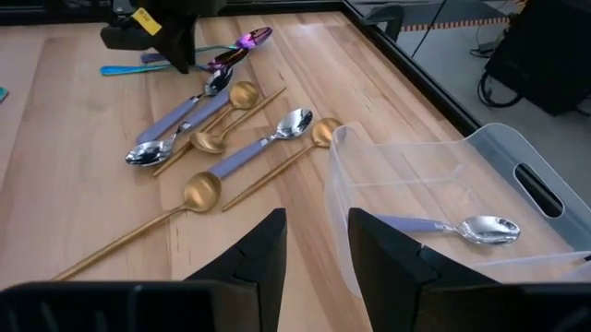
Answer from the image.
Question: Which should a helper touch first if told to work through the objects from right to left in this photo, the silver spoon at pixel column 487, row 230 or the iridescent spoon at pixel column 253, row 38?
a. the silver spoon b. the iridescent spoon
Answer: a

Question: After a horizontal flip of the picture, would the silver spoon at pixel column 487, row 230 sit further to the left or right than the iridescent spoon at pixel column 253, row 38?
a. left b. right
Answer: a

